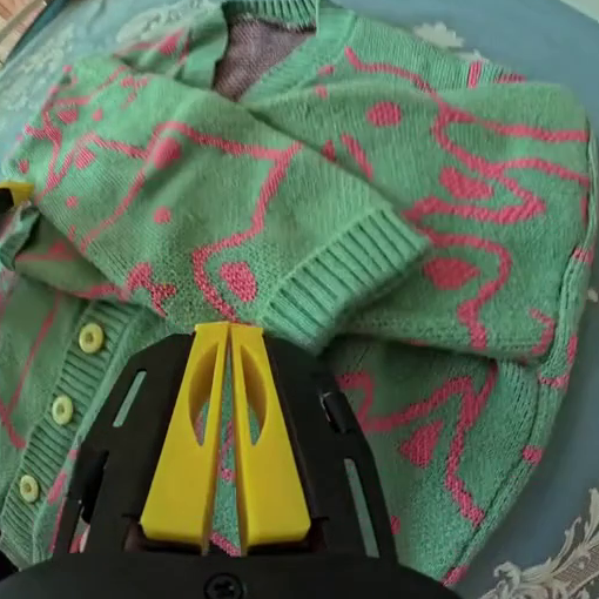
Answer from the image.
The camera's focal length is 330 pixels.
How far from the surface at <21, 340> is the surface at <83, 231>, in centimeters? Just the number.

14.9

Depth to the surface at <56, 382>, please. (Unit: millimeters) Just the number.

252

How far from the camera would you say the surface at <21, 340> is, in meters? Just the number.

0.278

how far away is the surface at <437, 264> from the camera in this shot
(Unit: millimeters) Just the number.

212

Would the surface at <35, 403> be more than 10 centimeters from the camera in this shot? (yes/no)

yes

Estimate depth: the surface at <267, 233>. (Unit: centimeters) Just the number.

23.8

